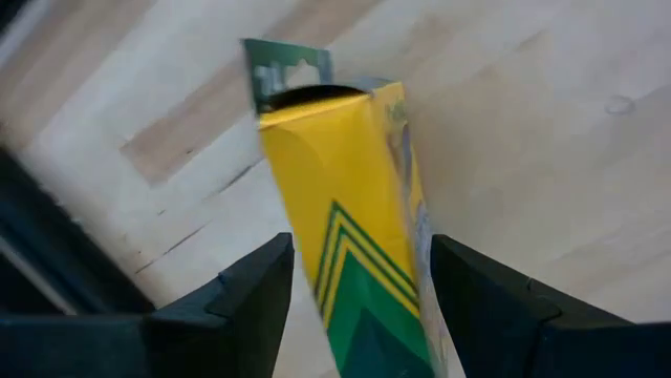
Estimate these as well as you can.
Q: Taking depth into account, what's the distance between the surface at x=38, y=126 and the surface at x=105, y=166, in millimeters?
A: Looks like 37 mm.
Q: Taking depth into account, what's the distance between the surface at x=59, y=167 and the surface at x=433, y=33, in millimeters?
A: Looks like 189 mm.
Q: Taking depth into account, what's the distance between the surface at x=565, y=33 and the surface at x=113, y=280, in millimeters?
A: Looks like 235 mm.
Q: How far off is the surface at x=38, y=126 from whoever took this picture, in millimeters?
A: 165 mm.
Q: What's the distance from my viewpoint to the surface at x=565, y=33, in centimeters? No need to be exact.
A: Around 12 cm.
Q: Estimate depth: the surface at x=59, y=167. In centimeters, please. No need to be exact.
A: Roughly 17 cm from the viewpoint.
